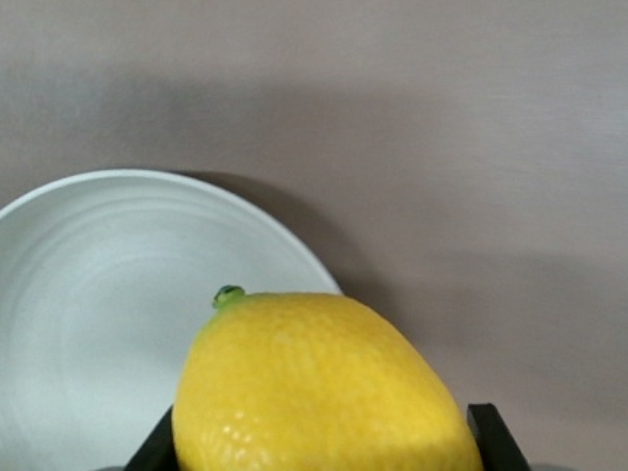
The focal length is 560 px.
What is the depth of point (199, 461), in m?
0.118
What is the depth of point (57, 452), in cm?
24.6
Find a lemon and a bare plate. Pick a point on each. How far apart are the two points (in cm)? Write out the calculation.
Lemon: at (326, 429), depth ≈ 11.4 cm
Bare plate: at (51, 327), depth ≈ 23.7 cm
Gap across the image ≈ 12.7 cm
Depth gap = 23.7 - 11.4 = 12.3 cm
Straight-line distance = sqrt(gap across the image^2 + depth gap^2) = sqrt(12.7^2 + 12.3^2) = 17.7 cm
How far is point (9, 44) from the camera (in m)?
0.233
